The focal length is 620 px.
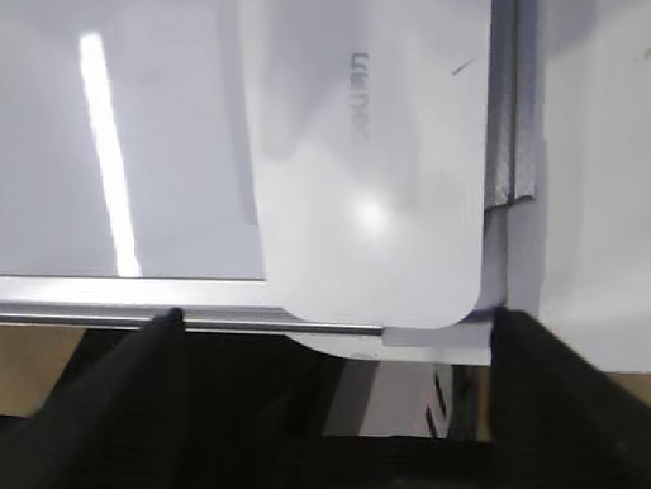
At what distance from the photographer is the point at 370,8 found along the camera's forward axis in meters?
0.147

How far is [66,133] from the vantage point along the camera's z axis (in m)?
0.215

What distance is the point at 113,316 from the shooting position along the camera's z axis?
229 mm

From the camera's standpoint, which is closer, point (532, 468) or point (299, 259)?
point (532, 468)

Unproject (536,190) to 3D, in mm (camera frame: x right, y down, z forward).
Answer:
(61, -16, 179)

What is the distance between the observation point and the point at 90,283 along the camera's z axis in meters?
0.232

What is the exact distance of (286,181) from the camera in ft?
0.544

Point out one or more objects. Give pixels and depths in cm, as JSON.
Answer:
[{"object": "eraser", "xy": [369, 132], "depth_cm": 15.5}]

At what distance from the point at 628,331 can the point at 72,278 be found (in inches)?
7.68

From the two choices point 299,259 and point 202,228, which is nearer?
point 299,259

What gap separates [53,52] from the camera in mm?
206

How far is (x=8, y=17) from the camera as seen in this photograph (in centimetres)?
20.6

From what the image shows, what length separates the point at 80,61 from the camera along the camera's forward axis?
205 mm

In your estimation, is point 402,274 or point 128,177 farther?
point 128,177

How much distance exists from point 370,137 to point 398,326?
5.7cm

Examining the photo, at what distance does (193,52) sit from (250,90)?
4.6 cm

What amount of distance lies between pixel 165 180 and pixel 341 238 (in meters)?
0.076

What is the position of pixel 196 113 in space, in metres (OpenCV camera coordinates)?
(-0.042, -0.043, 0.202)
